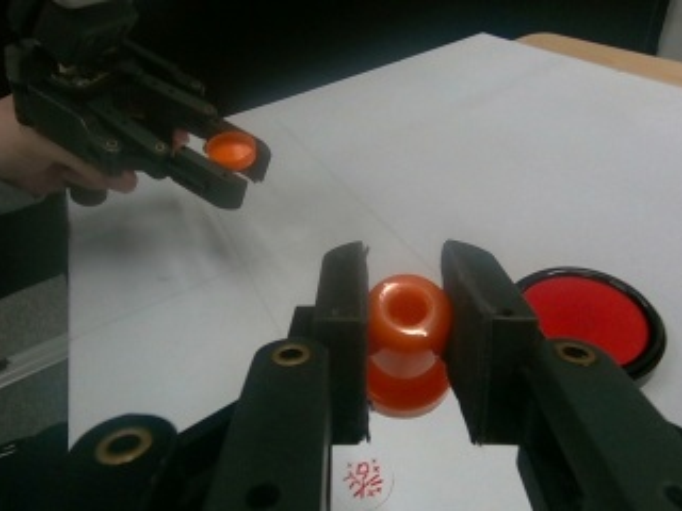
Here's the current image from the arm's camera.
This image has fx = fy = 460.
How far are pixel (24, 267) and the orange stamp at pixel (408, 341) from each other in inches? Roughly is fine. About 57 in
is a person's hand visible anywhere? Yes, at the left edge
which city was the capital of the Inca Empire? Cusco was the capital of the Inca Empire.
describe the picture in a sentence A gripper holds a shiny orange object over a white surface with a red mark on it, next to a round red pad in a black case, while a hand holds a second gripper with an orange piece at the upper left.
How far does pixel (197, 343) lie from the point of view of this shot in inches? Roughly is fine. About 10 in
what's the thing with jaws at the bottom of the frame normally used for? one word Gripping
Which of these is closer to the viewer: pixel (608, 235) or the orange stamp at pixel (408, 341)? The orange stamp at pixel (408, 341)
